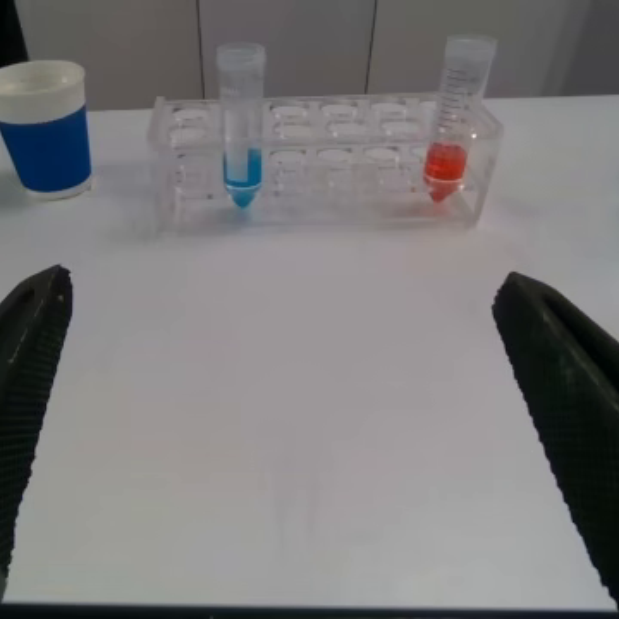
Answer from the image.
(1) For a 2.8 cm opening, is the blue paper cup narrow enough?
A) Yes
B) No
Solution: B) No
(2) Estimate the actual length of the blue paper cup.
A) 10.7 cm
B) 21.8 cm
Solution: A) 10.7 cm
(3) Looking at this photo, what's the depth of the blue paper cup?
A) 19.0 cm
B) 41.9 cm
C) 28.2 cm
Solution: B) 41.9 cm
